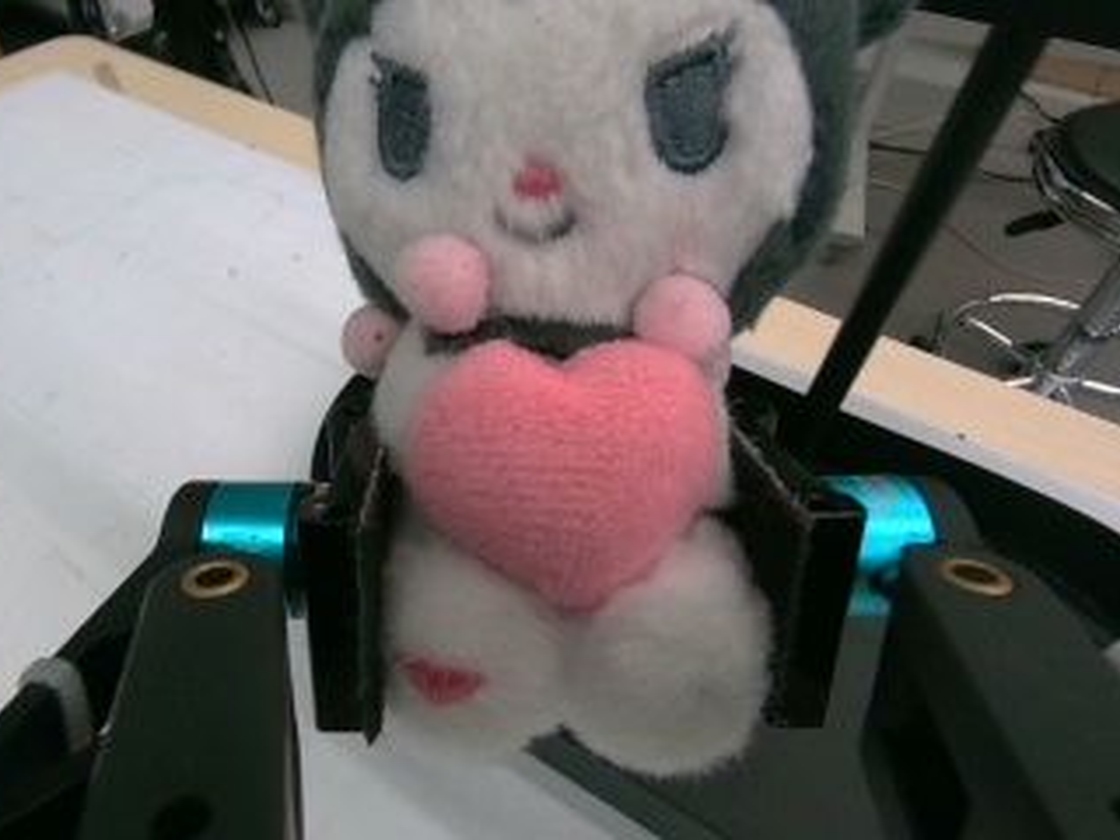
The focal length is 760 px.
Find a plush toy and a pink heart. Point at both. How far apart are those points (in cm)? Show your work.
Plush toy: pixel (565, 316), depth ≈ 7.9 cm
Pink heart: pixel (572, 467), depth ≈ 7.2 cm
Offset across the image ≈ 1.5 cm
Depth offset = 7.9 − 7.2 = 0.7 cm
Straight-line distance = √(offset across the image² + depth offset²) = √(1.5² + 0.7²) = 1.7 cm
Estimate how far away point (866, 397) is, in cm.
34.4
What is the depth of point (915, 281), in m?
1.413
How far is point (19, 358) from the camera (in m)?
0.332
